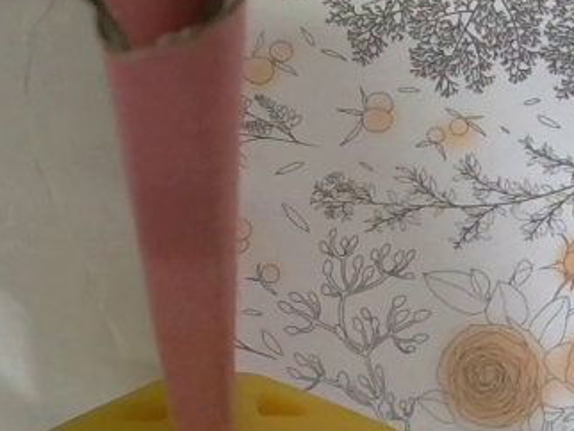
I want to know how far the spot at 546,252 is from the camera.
10.7 in.
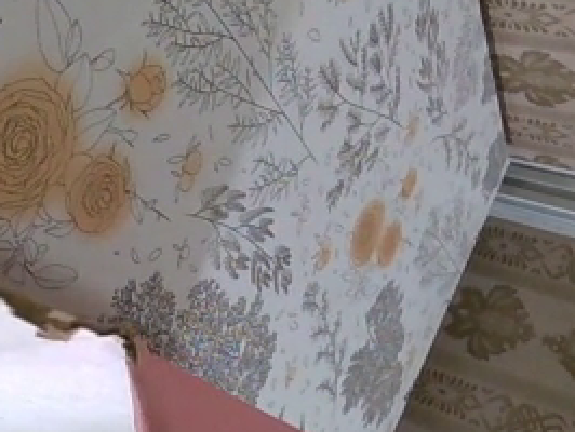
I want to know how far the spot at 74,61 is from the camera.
9.8 in.
